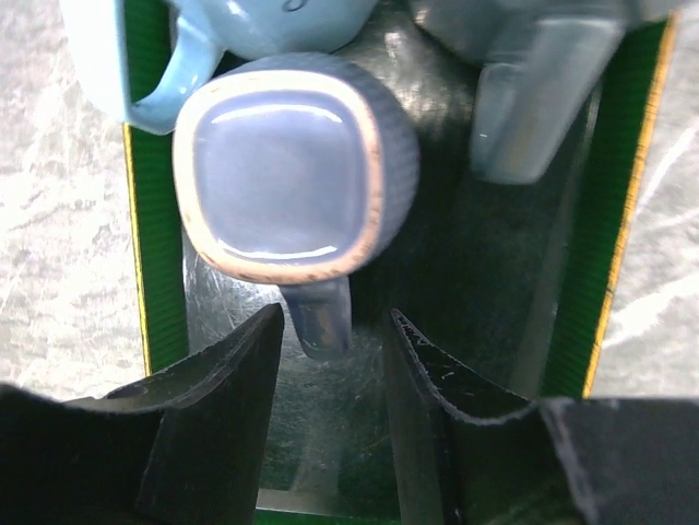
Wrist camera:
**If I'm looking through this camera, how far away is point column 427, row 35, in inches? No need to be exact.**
Somewhere near 6 inches.

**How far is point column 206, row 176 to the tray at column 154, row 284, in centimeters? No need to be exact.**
Approximately 9 centimeters.

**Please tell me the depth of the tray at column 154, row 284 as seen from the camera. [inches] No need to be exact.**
It's about 7 inches away.

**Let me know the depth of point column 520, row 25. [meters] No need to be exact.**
Maybe 0.09 meters.

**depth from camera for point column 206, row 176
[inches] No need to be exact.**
It's about 4 inches away.

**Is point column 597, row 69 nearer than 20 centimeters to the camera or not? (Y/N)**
Y

